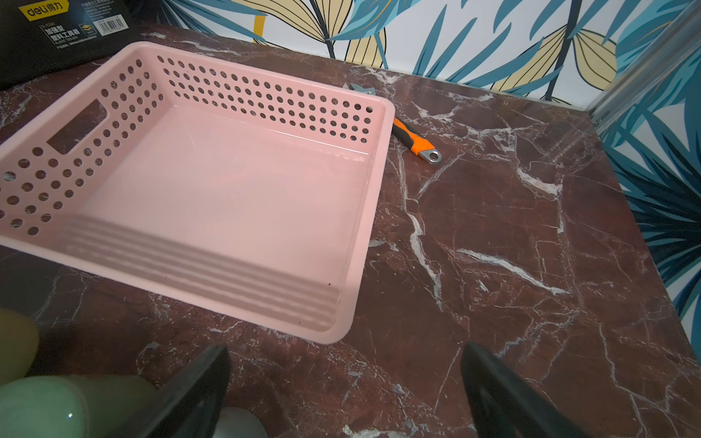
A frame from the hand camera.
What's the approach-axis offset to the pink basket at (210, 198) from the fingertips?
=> 21.8 centimeters
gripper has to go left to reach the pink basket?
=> Yes
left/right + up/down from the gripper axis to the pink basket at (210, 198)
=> Left 16.8 centimeters, then down 3.1 centimeters
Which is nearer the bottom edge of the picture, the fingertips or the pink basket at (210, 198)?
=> The fingertips
